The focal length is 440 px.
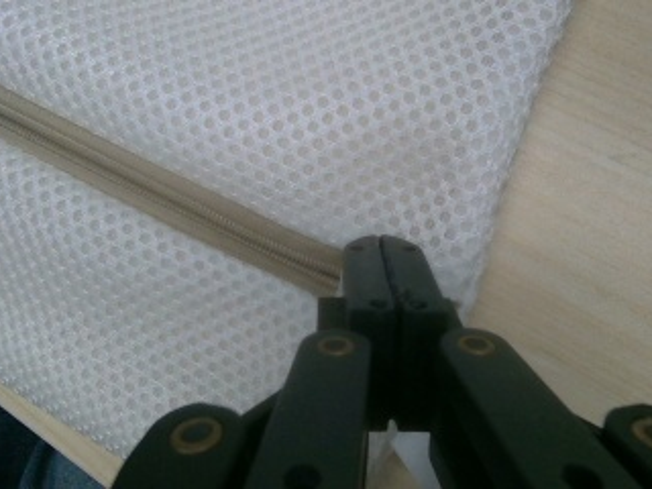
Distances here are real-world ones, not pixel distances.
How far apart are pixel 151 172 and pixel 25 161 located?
0.039 m

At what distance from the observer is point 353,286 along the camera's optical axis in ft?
0.256

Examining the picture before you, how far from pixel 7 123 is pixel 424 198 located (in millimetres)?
114

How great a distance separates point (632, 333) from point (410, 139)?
0.078 meters

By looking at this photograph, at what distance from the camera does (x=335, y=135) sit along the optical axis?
0.317ft

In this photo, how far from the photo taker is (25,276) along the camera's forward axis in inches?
5.16

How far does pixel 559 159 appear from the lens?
0.377 ft

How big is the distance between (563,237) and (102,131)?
0.122 meters

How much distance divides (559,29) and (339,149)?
2.79 inches

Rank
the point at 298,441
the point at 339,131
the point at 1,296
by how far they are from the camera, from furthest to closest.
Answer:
the point at 1,296, the point at 339,131, the point at 298,441

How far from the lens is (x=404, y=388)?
73 millimetres

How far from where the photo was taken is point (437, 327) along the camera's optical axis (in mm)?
71

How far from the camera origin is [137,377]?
0.374 feet

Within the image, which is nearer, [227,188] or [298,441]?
[298,441]

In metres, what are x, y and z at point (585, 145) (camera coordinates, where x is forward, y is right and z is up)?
(0.113, 0.068, 0.026)

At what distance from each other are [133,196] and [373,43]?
71 mm

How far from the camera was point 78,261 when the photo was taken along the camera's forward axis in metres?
0.110

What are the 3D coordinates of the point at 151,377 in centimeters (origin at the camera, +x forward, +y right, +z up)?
(10.9, -4.2, -3.3)

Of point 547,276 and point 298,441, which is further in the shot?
point 547,276

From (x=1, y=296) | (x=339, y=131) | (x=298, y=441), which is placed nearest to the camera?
(x=298, y=441)

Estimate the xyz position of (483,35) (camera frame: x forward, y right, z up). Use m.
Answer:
(0.109, 0.039, 0.052)

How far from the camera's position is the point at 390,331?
0.234 feet
